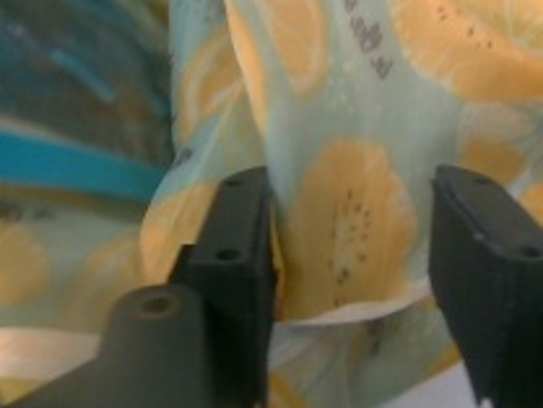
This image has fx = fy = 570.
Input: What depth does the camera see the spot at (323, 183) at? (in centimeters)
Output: 11.6
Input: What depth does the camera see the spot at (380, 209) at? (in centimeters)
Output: 12.3
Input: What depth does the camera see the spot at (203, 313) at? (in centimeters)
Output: 7.1
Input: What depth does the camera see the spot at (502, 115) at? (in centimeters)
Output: 14.1
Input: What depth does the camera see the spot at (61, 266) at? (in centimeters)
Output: 13.8
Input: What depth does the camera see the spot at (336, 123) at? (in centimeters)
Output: 11.6
